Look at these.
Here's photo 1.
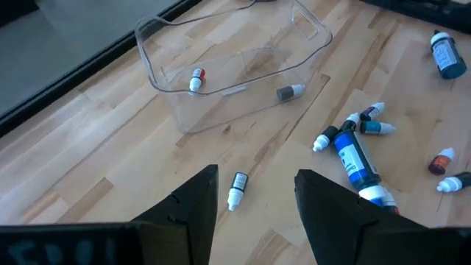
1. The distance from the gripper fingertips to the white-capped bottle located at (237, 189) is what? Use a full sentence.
The gap between the jaw tips and the white-capped bottle located at (237, 189) is about 19.8 cm.
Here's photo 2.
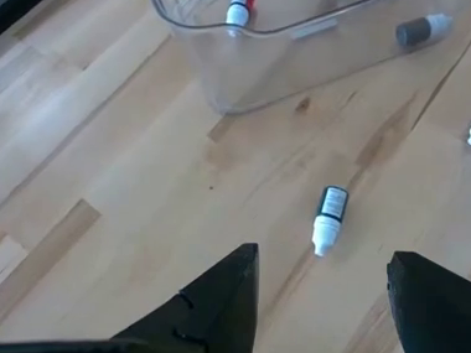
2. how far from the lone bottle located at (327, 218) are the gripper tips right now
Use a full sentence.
The distance separating the lone bottle located at (327, 218) from the fingertips is 16.4 cm.
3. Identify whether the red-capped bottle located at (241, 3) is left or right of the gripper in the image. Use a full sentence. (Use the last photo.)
With respect to the fingers, the red-capped bottle located at (241, 3) is located on the left.
